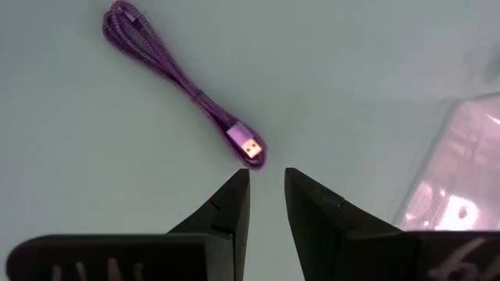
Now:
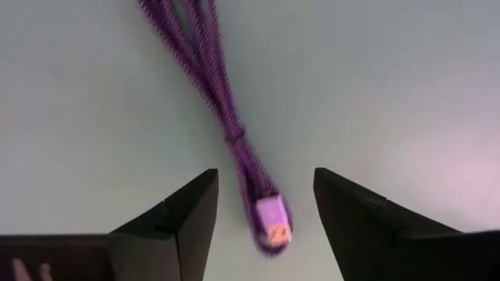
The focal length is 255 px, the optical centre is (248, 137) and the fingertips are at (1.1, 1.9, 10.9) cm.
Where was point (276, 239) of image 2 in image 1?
[252, 151]
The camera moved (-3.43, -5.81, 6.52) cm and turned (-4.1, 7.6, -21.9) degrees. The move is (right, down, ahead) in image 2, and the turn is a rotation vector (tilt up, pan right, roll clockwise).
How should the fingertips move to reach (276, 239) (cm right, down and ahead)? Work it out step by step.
In image 1: (252, 151)
Lens distortion: small
Corrected for the turn = (252, 151) rotated by (4.1, -7.6, 21.9) degrees = (217, 127)
Disparity in y = 127 - 239 = -112 px
Pixels from centre = 127 - 137 = -10 px
Depth = (focal length × move down - pixels from centre × move ahead) / disparity = (255 × (-5.81) - (-10) × 6.52) / (-112) = (-1481.55 - (-65.2)) / (-112) = -1416.35 / (-112) = 12.6 cm
Right of the camera = (x - centre x) × depth / focal length = (276 - 248) × 12.6 / 255 = 1.4 cm
Down from the camera = (y - centre y) × depth / focal length = (239 - 137) × 12.6 / 255 = 5.0 cm
From the fingertips = (right, down, depth) - fingertips = (1.4, 5.0, 12.6) - (1.1, 1.9, 10.9) = (0.3, 3.1, 1.7) cm
Between the fingers? no
